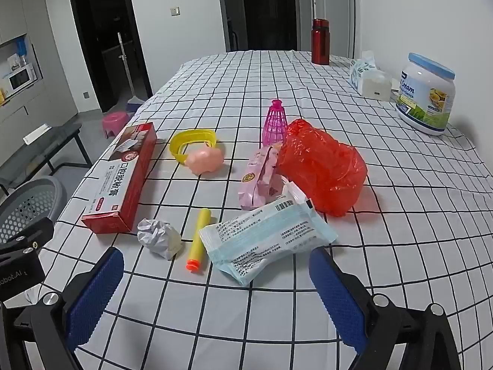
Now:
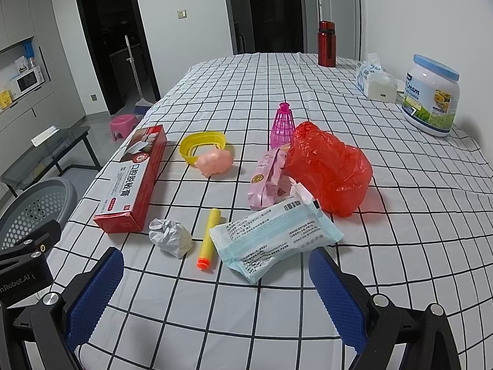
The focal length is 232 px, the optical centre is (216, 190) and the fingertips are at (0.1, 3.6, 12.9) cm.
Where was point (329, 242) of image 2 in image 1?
[323, 243]
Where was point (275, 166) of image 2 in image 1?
[267, 165]
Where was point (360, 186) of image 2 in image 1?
[355, 185]
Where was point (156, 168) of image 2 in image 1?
[146, 166]
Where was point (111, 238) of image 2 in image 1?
[100, 239]
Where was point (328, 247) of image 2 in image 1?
[324, 248]
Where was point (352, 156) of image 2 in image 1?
[346, 154]
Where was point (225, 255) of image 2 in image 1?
[215, 256]
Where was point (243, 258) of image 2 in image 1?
[234, 260]
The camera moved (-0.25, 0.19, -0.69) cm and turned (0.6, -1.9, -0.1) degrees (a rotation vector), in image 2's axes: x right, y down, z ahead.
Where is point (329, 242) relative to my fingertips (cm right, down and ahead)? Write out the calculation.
Same point in image 1: (323, 243)
Lens distortion: too large to triangulate
Estimated depth ~ 19.4 cm
Right of the camera ~ 10.5 cm
Down from the camera ~ 4.8 cm
From the fingertips = (right, down, depth) - fingertips = (10.5, 4.8, 19.4) - (0.1, 3.6, 12.9) = (10.4, 1.2, 6.5) cm
Between the fingers? no
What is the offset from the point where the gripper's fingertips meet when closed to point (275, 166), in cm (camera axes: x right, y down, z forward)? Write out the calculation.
Same point in image 1: (267, 165)
Lens distortion: small
Without the rotation = (267, 165) rotated by (-0.6, 1.9, 0.1) degrees = (275, 167)
Shift in y = 167 - 166 = 1 px, too small to triangulate
Estimated depth ~ 27.2 cm
Right of the camera ~ 7.1 cm
Down from the camera ~ -2.9 cm
From the fingertips = (right, down, depth) - fingertips = (7.1, -2.9, 27.2) - (0.1, 3.6, 12.9) = (7.0, -6.5, 14.3) cm
Between the fingers? no
